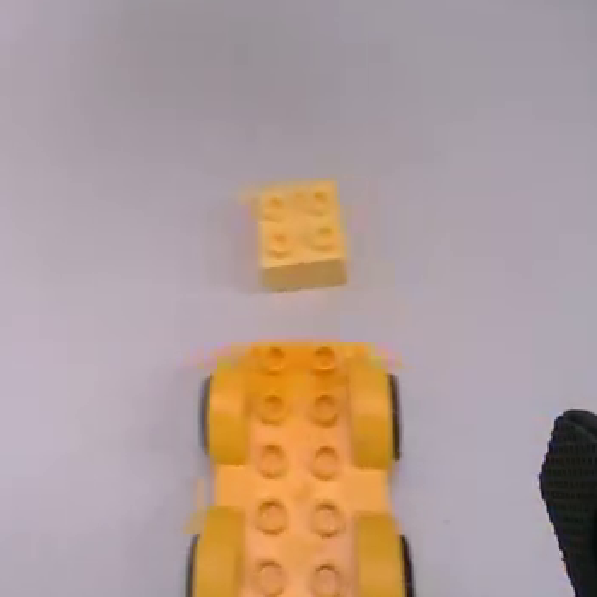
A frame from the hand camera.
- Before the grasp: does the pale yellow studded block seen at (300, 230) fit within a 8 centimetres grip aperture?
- Yes
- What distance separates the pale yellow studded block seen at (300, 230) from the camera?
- 10.0 inches
